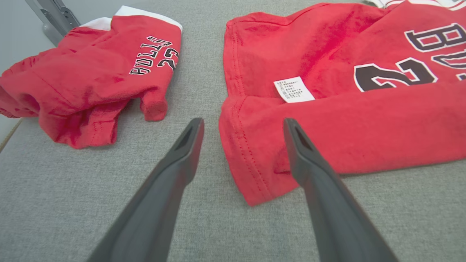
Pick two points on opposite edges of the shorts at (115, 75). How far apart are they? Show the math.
True span ≈ 18.1 cm
Edge pixels: (30, 117), (181, 43)
Span in pixels = √((181 − 30)² + (117 − 43)²) = 168 px
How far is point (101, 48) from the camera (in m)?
0.227
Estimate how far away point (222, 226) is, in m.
0.143
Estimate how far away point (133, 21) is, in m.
0.252
